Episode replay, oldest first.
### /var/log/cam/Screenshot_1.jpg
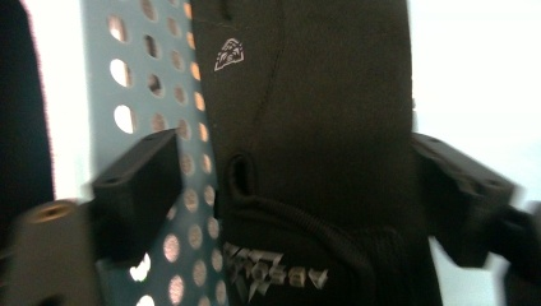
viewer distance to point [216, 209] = 12.3 centimetres
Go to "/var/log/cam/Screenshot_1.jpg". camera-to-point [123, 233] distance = 6.9 centimetres
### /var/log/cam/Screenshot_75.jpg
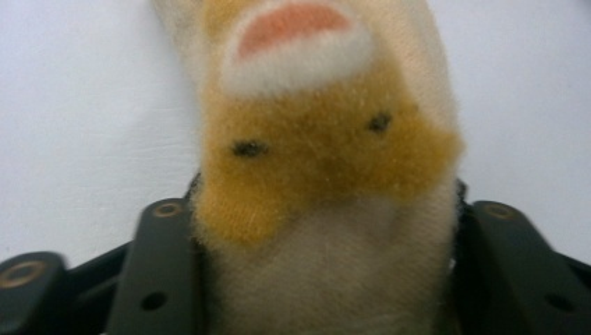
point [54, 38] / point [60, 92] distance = 2.4 centimetres
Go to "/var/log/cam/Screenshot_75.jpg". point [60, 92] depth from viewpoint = 11.7 centimetres
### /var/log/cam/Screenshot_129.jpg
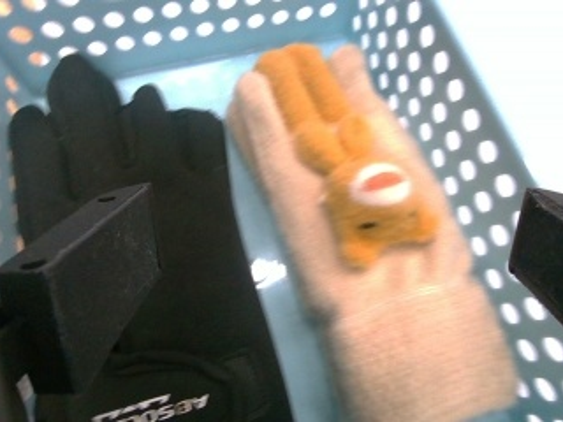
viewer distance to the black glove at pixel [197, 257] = 17.8 centimetres
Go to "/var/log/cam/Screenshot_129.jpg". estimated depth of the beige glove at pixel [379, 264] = 15.3 centimetres
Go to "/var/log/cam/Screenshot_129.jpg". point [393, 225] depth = 14.8 centimetres
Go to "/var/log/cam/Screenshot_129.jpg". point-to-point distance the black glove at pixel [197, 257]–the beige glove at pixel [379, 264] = 8.2 centimetres
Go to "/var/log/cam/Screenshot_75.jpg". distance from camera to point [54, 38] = 12.2 centimetres
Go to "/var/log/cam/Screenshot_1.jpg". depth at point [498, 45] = 12.2 centimetres
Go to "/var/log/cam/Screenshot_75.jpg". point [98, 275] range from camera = 6.5 centimetres
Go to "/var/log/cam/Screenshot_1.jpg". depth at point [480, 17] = 12.4 centimetres
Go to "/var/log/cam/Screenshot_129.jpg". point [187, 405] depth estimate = 15.4 centimetres
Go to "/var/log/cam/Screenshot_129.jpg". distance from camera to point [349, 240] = 15.3 centimetres
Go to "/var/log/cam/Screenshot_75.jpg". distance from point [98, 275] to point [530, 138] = 14.5 centimetres
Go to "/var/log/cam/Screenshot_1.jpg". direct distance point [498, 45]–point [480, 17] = 1.5 centimetres
